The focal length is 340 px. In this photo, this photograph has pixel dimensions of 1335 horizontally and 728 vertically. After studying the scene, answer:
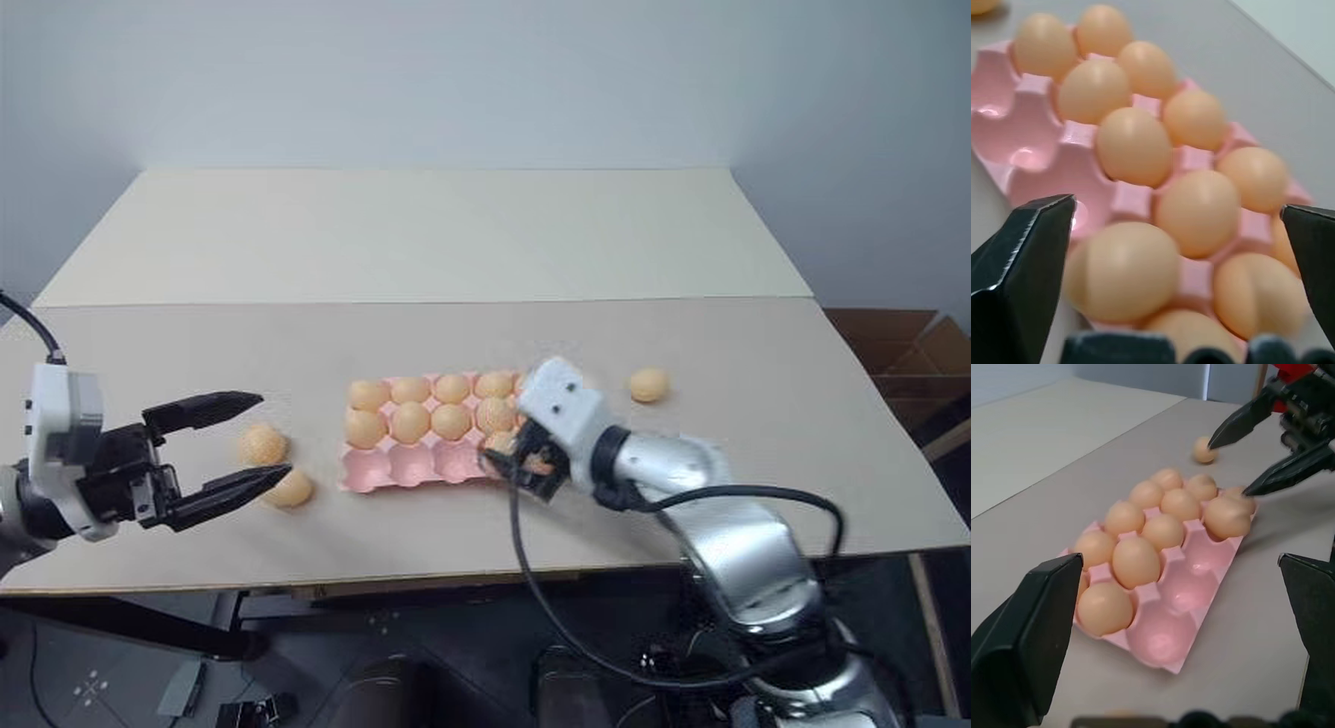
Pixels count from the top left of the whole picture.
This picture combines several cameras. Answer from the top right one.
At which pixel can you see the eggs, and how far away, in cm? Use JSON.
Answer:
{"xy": [1135, 146], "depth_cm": 16.6}

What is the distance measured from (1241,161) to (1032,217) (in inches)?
5.22

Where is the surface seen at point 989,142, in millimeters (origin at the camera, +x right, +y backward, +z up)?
(-90, -185, 22)

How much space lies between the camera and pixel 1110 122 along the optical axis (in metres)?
0.172

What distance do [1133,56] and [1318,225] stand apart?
162 millimetres

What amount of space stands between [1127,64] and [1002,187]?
106 mm

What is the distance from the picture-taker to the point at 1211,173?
0.165m

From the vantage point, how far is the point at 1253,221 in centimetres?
17.4

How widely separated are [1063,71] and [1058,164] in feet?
0.227

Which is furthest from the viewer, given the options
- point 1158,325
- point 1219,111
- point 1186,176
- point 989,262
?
point 1219,111

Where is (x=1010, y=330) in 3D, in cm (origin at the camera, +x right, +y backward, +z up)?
(-2.6, -6.0, -2.7)

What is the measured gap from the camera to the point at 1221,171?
0.183 meters

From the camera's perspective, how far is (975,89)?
212mm

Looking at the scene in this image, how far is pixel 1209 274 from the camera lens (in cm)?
15.5

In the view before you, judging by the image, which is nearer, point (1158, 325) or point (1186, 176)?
point (1158, 325)

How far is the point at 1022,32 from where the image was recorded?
206 mm

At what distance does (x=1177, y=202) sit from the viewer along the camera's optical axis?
6.24 inches

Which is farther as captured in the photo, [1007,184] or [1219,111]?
[1219,111]
